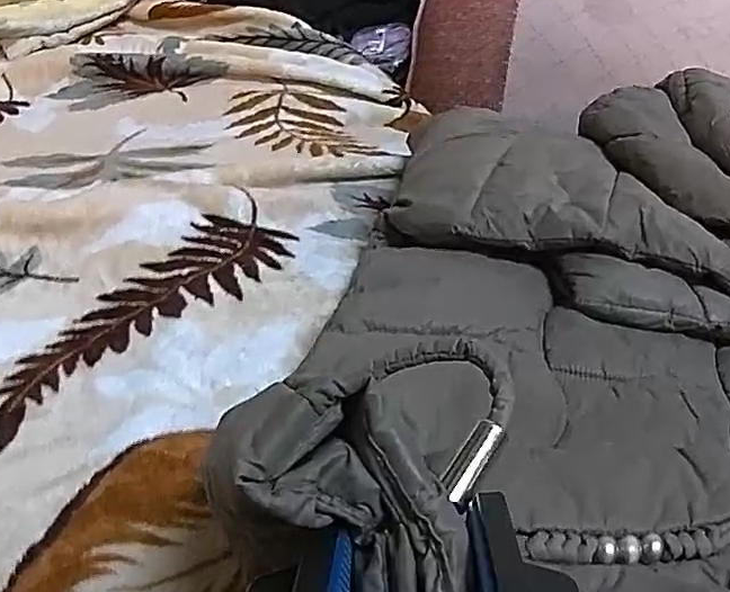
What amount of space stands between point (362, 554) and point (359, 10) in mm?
763

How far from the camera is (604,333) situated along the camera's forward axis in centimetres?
33.6

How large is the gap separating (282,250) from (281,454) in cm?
31.2

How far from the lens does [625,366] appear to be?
314 mm

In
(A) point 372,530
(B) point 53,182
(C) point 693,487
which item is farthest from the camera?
(B) point 53,182

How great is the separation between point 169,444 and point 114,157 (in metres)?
0.32

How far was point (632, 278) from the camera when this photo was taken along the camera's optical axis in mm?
355

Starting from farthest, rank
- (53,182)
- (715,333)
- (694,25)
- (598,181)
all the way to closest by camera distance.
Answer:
(694,25) → (53,182) → (598,181) → (715,333)

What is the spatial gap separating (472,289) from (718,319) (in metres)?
0.14

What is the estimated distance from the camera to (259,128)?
1.909ft

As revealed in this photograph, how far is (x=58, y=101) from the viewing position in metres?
0.60

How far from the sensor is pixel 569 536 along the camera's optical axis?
210 mm

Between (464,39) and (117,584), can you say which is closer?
(117,584)

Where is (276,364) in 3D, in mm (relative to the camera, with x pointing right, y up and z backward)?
(-42, -32, -325)

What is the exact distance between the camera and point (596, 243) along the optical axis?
1.190 ft

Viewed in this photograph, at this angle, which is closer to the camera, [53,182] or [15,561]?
[15,561]

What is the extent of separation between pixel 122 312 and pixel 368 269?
0.427 ft

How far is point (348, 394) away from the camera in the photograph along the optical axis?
0.12 metres

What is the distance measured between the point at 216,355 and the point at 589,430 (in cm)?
17.2

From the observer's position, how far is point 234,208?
1.420 feet

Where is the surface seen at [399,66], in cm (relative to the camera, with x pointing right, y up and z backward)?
(3.7, 26.1, -76.0)

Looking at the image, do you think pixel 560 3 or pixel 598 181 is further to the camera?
pixel 560 3

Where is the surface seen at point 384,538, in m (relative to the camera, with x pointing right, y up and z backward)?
(0.003, -0.037, -0.102)
